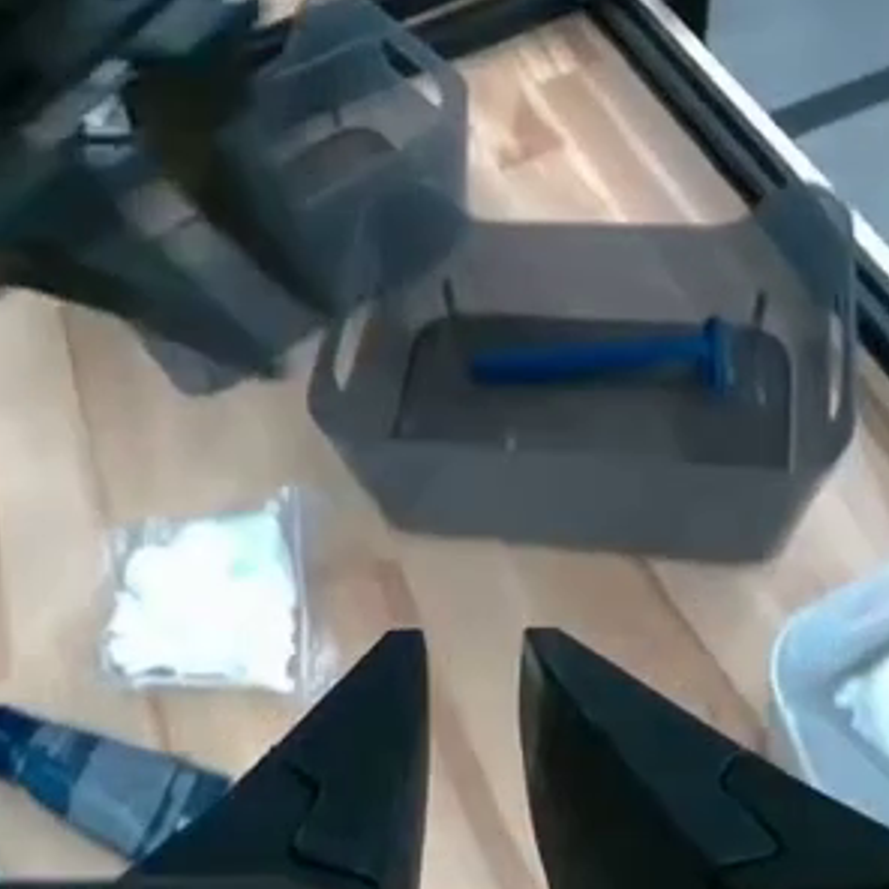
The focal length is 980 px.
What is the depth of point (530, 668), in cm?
9.9
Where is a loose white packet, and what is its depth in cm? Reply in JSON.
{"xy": [202, 593], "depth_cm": 40.8}
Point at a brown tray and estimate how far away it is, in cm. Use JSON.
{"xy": [599, 497], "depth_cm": 36.3}
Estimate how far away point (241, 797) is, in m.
0.069
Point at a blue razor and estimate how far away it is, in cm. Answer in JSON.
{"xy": [599, 361], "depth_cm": 44.1}
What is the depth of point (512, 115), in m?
0.554
